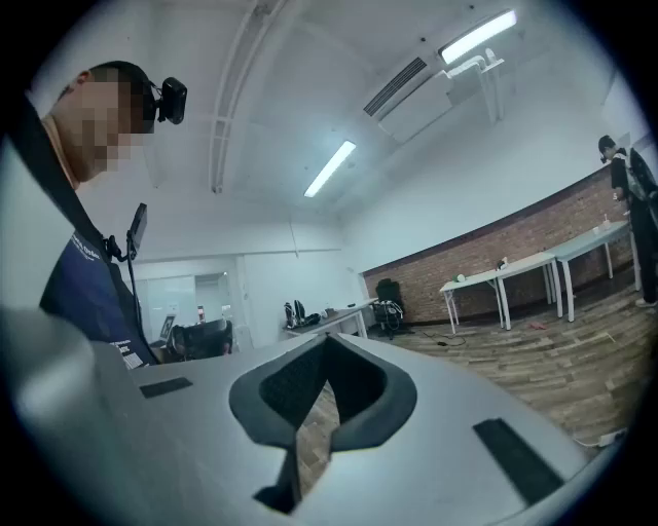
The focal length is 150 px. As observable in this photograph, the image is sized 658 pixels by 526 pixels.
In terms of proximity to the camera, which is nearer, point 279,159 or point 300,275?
point 279,159

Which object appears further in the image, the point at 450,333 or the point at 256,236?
the point at 256,236

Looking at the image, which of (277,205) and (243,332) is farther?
(277,205)

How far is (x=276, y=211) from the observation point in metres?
3.29

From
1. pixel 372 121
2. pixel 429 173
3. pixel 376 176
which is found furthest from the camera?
pixel 376 176

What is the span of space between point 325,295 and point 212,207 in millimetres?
2936

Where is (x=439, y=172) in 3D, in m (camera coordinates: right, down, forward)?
(1.964, -1.544, 2.165)

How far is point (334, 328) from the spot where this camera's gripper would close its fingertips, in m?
3.13

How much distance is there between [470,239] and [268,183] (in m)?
3.90

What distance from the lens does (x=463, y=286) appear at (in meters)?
1.73

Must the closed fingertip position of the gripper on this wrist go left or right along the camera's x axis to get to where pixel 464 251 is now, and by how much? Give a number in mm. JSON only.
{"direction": "right", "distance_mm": 2322}

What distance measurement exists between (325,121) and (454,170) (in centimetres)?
223.9

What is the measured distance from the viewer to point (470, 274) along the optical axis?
81.37 inches

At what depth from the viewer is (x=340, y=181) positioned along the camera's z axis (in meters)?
2.99

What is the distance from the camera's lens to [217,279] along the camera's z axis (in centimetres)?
256.6

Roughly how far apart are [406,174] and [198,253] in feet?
13.52

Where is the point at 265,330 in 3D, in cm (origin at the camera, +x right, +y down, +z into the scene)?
(-105.8, 121.1, 244.4)

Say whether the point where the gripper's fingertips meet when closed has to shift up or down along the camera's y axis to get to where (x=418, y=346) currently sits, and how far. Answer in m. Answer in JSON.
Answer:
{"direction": "down", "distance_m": 1.273}

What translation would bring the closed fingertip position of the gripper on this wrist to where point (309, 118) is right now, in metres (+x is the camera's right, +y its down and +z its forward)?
(-0.245, -2.117, 1.693)

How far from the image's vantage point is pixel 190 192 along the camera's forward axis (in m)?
2.32

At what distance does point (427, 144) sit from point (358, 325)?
372.5cm

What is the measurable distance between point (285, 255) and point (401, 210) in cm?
252.5

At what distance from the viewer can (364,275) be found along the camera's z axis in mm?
3954

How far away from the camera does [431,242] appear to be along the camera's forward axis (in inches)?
97.28

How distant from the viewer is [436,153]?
6.992 feet

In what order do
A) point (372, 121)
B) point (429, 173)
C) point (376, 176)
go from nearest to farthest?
point (372, 121) < point (429, 173) < point (376, 176)

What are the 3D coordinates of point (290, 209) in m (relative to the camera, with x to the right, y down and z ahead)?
(-0.867, -1.202, 3.510)
